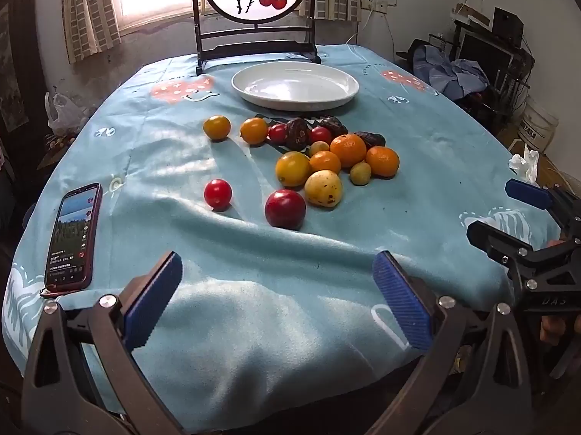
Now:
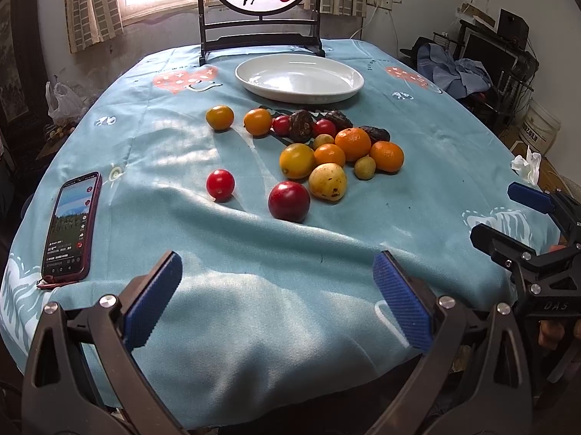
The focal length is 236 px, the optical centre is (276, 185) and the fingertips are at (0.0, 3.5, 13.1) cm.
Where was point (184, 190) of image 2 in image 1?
[183, 200]
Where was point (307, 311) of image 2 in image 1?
[304, 316]
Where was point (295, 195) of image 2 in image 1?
[291, 203]
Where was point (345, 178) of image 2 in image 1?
[340, 185]
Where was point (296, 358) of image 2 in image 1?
[294, 362]
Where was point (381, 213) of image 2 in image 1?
[378, 218]
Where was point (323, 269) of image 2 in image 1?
[320, 275]
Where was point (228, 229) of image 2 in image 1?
[226, 237]
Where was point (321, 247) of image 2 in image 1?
[317, 253]
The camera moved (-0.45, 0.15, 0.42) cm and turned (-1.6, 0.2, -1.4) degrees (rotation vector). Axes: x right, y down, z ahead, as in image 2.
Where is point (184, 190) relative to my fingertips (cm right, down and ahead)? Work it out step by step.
Same point in image 1: (183, 200)
Lens distortion: small
Without the rotation = (183, 200) rotated by (1.6, -0.2, 1.4) degrees = (182, 191)
Disparity in x = 182 - 184 = -2 px, too small to triangulate
Depth by eye ≈ 22.9 cm
Right of the camera ≈ -9.4 cm
Down from the camera ≈ 0.5 cm
Offset = (right, down, depth) - fingertips = (-9.4, 0.5, 22.9) - (0.0, 3.5, 13.1) = (-9.4, -3.0, 9.8) cm
Would closing now pinch that exact spot? no
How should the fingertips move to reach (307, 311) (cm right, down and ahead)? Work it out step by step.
Same point in image 1: (304, 316)
Lens distortion: too large to triangulate
Depth by eye ≈ 14.9 cm
Right of the camera ≈ 2.2 cm
Down from the camera ≈ 9.0 cm
Offset = (right, down, depth) - fingertips = (2.2, 9.0, 14.9) - (0.0, 3.5, 13.1) = (2.2, 5.5, 1.8) cm
Would closing now pinch that exact spot? no
